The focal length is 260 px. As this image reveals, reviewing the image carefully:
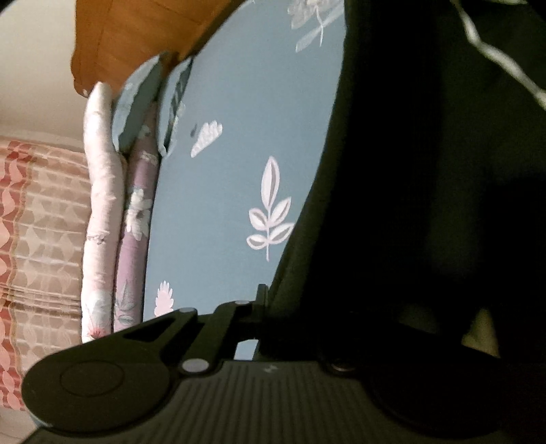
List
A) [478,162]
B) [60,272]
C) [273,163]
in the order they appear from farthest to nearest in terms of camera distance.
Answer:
[60,272]
[273,163]
[478,162]

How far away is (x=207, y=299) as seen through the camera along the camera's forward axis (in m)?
0.377

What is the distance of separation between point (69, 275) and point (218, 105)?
2073 millimetres

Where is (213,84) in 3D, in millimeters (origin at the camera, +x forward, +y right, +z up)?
(535, -141, 360)

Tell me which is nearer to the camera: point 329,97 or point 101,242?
point 329,97

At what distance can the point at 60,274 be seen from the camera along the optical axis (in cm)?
158.1

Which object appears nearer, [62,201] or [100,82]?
[100,82]

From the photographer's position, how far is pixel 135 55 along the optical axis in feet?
2.603

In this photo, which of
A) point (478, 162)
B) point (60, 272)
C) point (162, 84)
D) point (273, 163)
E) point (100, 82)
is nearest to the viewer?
point (478, 162)

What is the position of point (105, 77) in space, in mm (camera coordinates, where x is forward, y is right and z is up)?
(952, -879, 821)

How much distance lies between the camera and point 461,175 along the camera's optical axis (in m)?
0.129

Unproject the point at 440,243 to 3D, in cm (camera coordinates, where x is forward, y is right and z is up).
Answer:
(13.3, 10.5, -0.7)

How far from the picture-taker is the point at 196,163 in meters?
0.506

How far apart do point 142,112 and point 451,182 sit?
0.935 metres

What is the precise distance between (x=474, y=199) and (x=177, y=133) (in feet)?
2.481

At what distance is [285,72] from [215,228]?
0.258 m

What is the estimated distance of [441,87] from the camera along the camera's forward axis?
13.3 cm

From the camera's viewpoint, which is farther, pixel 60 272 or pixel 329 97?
pixel 60 272

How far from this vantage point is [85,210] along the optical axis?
5.758 feet

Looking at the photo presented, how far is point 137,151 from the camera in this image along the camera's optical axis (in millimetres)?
781

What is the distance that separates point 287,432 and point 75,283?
2367mm

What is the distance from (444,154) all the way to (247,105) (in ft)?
1.068

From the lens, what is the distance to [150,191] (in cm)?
78.7
